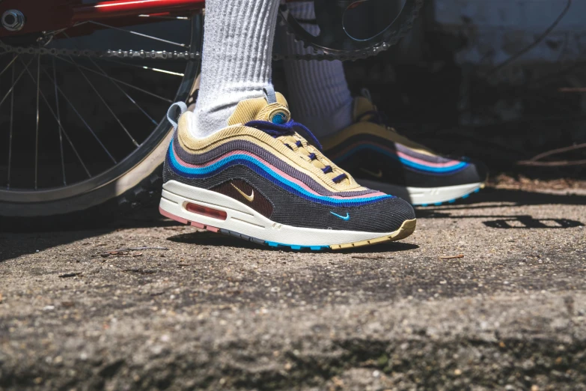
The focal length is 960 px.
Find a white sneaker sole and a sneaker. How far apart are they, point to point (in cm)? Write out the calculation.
White sneaker sole: pixel (260, 223), depth: about 106.9 cm
Sneaker: pixel (274, 185), depth: about 106.5 cm
Difference in the image plane: about 4.6 cm
Depth difference = 106.9 - 106.5 = 0.4 cm
Total distance = sqrt(difference in the image plane^2 + depth difference^2) = sqrt(4.6^2 + 0.4^2) = 4.6 cm
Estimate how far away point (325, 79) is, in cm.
142.0
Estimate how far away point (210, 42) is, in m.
1.135
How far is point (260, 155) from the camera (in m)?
1.071
